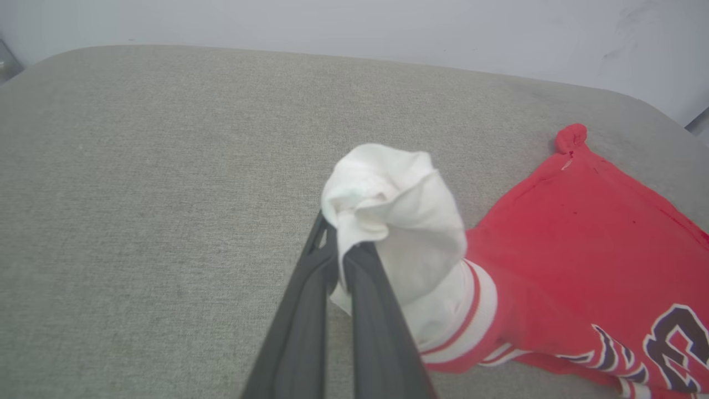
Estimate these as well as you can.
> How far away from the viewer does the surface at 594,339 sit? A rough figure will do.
16 centimetres
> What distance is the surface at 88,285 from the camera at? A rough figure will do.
16 centimetres
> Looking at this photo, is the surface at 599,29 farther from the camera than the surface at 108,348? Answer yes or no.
yes
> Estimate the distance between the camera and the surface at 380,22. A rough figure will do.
57 centimetres
